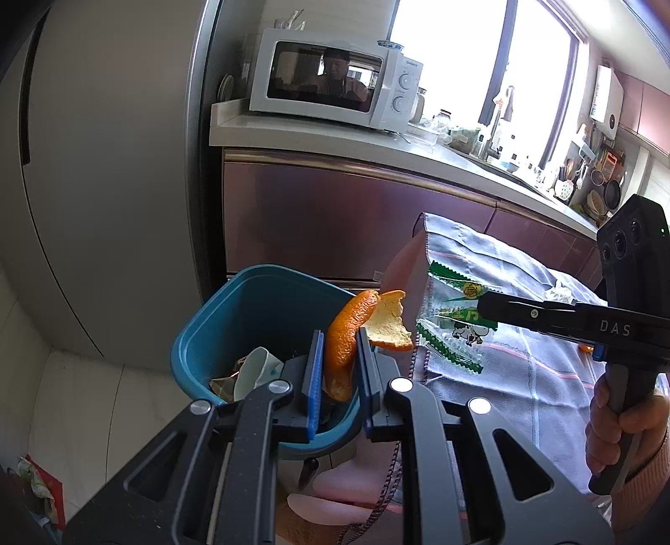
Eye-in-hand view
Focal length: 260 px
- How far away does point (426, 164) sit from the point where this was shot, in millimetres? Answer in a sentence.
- The camera is separated from point (426, 164) by 523 millimetres.
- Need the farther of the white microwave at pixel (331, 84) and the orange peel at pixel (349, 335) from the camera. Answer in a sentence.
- Of the white microwave at pixel (331, 84) and the orange peel at pixel (349, 335), the more remote from the camera is the white microwave.
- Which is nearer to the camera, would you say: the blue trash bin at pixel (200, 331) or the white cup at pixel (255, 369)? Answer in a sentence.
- In the comparison between the blue trash bin at pixel (200, 331) and the white cup at pixel (255, 369), the closer to the camera is the blue trash bin.
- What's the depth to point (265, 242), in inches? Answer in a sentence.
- Point (265, 242) appears at a camera distance of 23 inches.
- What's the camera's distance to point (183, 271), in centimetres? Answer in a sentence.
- Point (183, 271) sits 49 centimetres from the camera.
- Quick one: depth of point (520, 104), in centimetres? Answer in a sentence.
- Point (520, 104) has a depth from the camera of 103 centimetres.
